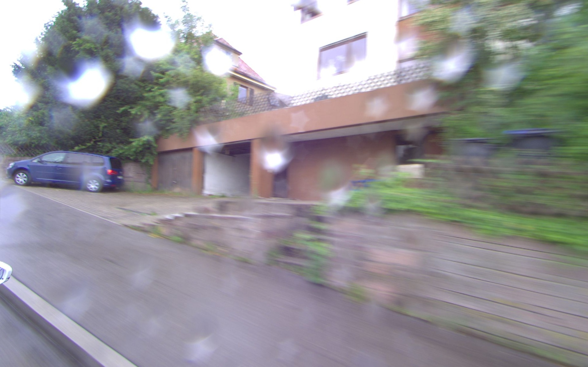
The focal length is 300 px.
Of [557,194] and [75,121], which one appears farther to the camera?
[75,121]

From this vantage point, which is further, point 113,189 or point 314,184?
point 113,189

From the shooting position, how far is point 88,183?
13.0m

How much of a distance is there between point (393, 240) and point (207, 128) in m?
11.3

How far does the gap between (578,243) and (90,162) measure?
1554 centimetres

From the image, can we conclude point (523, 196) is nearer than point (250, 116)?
Yes

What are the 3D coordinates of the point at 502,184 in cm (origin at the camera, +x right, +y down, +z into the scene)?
(226, -8, 330)

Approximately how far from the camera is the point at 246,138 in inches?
464

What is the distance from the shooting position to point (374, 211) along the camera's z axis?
3809 mm

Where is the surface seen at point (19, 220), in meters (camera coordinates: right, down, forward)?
(-5.84, 0.60, 6.41)

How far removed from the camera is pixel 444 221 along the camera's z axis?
3.40 metres

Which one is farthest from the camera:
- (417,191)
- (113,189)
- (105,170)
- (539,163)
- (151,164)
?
(151,164)

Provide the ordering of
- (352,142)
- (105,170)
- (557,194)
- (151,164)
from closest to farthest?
(557,194)
(352,142)
(105,170)
(151,164)

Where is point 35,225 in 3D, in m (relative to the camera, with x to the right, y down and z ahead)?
(-5.27, 0.66, 6.13)

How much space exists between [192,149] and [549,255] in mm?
13810

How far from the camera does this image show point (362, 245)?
12.6ft

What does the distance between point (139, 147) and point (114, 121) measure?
5.41 ft

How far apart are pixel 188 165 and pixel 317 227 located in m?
10.7

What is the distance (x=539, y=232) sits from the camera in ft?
9.66

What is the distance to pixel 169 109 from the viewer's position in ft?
47.7

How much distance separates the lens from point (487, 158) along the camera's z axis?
3.87 m

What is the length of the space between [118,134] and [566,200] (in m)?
16.7

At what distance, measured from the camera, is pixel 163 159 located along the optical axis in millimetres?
15797
